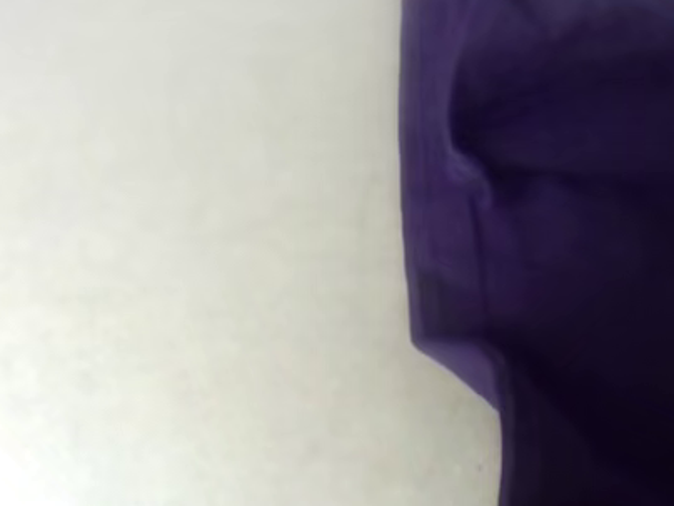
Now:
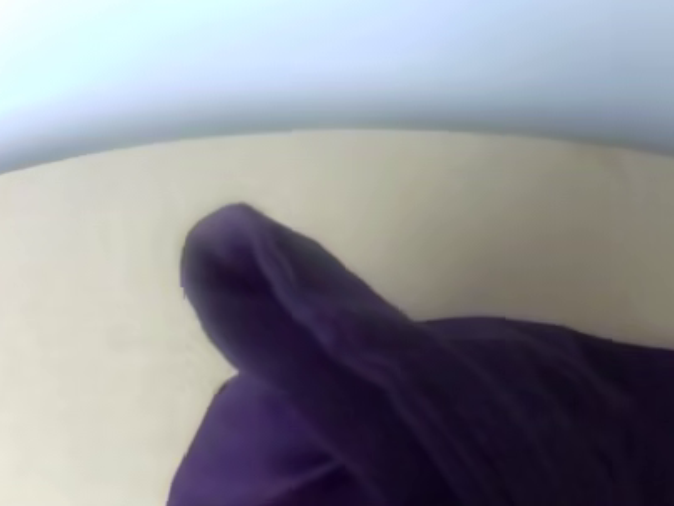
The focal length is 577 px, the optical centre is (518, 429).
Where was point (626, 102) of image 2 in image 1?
out of view
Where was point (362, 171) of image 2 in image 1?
out of view
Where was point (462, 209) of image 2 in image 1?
out of view
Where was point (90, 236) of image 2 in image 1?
out of view
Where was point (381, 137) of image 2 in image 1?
out of view
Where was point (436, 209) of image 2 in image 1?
out of view
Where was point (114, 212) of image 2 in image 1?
out of view
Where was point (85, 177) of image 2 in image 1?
out of view
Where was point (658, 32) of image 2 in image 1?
out of view
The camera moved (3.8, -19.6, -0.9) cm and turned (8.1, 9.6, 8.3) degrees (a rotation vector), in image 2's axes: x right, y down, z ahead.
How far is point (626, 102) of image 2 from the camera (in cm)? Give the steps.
In image 1: out of view, so can't triangulate
Depth by eye ≈ 47.0 cm
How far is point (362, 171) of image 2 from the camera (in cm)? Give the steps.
In image 1: out of view, so can't triangulate
Depth by eye ≈ 30.7 cm
